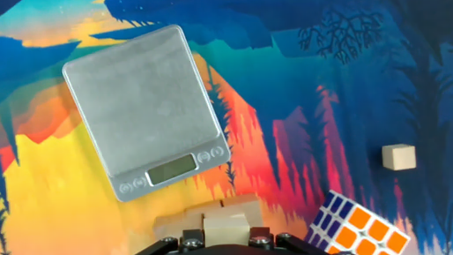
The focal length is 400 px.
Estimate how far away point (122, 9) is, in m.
0.344
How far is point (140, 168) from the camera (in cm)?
34.5
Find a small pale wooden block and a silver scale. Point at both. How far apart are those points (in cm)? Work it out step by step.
Small pale wooden block: at (398, 153), depth: about 35.4 cm
Silver scale: at (138, 91), depth: about 33.7 cm
Offset across the image: about 23.3 cm
Depth offset = 35.4 - 33.7 = 1.7 cm
Distance = sqrt(offset across the image^2 + depth offset^2) = sqrt(23.3^2 + 1.7^2) = 23.4 cm
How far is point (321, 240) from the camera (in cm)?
33.6
